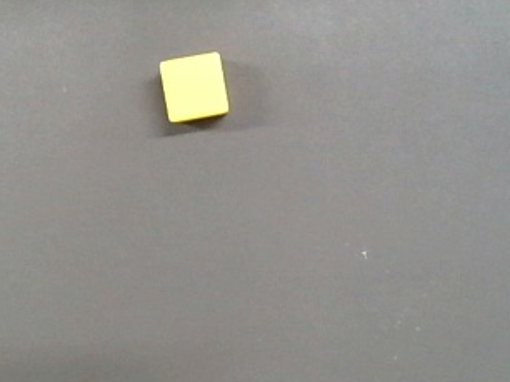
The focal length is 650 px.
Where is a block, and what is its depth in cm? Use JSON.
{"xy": [192, 80], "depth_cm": 52.0}
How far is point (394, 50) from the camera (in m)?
0.555
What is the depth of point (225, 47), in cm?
56.5
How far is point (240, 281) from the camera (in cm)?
59.1
